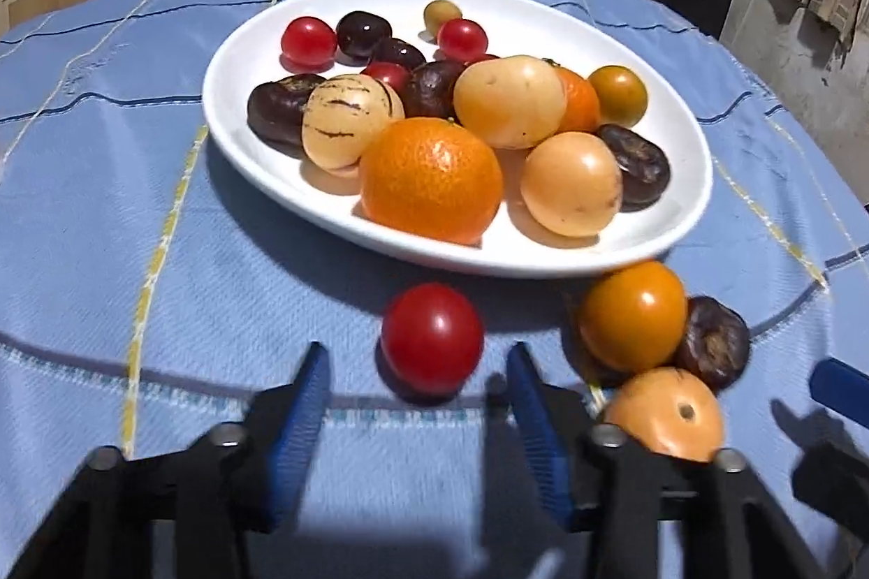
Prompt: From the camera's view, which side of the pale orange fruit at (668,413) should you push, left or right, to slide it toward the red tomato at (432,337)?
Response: Right.

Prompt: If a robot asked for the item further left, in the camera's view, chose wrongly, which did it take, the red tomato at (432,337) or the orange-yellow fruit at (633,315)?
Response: The orange-yellow fruit.

